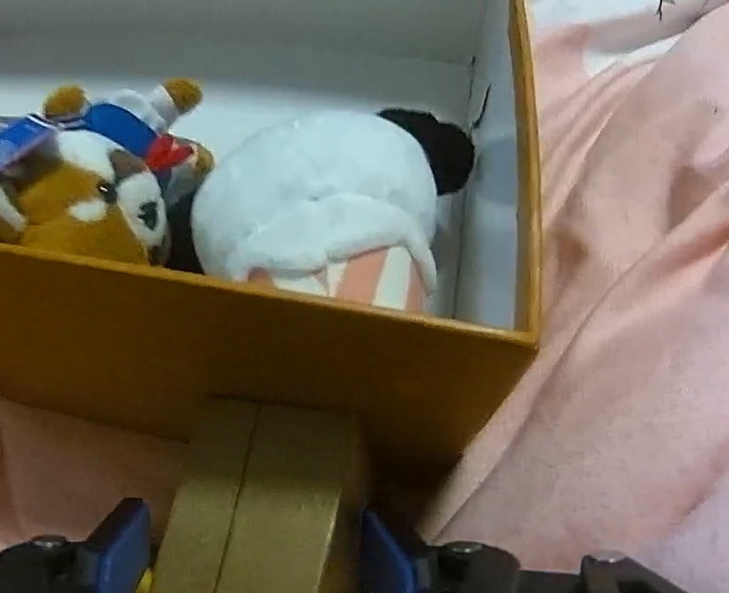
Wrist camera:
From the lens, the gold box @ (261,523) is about 15.4 cm away.
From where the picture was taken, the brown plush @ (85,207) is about 18.4 cm away.
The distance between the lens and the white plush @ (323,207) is 19.2 cm.
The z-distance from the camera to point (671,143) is 21.2 cm.
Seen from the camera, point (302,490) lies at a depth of 15.7 cm.
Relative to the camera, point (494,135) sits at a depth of 21.1 cm.
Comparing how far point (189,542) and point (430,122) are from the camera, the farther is point (430,122).
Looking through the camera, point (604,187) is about 21.6 cm away.
